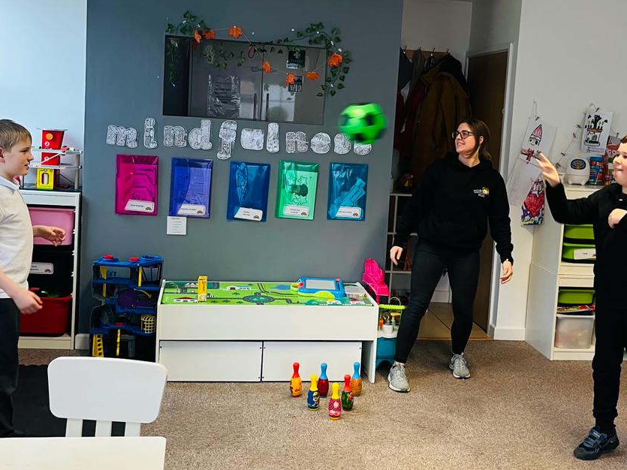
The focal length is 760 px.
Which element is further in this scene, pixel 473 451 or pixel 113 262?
pixel 113 262

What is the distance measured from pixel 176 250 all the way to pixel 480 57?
2.61m

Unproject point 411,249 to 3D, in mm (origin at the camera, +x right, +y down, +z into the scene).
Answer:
(760, 114, 5911)

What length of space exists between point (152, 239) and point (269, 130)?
93cm

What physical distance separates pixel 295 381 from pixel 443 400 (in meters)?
0.77

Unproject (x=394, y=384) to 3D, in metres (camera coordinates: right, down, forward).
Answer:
(0.43, 0.79, 4.02)

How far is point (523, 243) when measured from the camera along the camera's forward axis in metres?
4.96

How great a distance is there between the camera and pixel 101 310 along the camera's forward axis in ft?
13.9

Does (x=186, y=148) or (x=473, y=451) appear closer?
(x=473, y=451)

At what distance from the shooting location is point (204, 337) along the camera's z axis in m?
3.97

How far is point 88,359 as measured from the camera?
195cm

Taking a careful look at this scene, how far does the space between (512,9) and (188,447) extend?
3417 millimetres

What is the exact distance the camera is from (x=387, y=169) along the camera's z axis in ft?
14.8

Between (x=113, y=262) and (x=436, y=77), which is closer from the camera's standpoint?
(x=113, y=262)

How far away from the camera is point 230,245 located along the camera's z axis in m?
4.48

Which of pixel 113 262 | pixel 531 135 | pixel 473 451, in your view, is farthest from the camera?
pixel 531 135

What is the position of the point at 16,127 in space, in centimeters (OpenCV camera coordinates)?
(-107, -39, 276)

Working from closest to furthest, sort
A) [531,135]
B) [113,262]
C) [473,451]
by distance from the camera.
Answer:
1. [473,451]
2. [113,262]
3. [531,135]

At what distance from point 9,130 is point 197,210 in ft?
5.69

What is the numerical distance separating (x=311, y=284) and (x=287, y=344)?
1.53 feet

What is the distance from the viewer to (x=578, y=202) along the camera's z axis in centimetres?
322

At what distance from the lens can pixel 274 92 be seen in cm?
462

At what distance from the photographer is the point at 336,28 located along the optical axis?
436 cm
